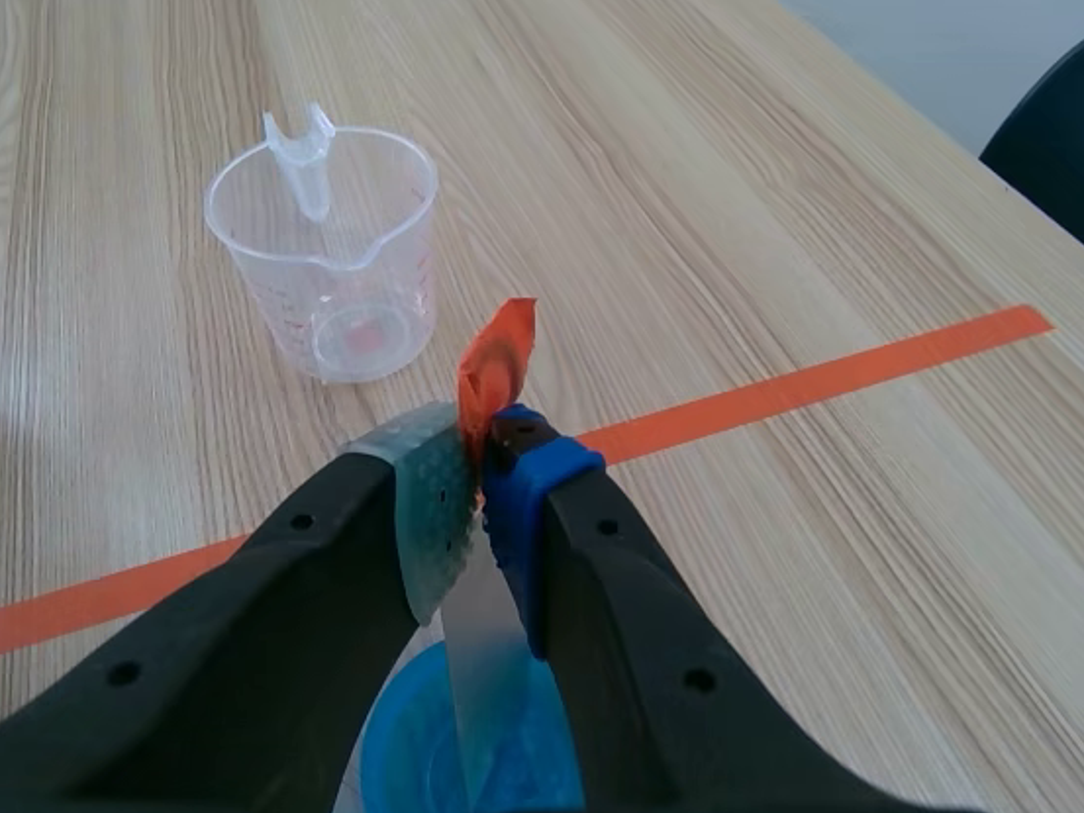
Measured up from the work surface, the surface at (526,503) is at 0.190 m.
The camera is 0.276 m above the work surface.
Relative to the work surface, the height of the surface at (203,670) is 0.211 m.
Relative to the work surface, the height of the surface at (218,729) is 0.205 m.
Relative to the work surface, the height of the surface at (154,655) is 0.211 m.
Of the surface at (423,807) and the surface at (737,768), the surface at (423,807) is lower.
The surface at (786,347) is 0.000 m above the work surface.
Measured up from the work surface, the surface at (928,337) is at 0.000 m.
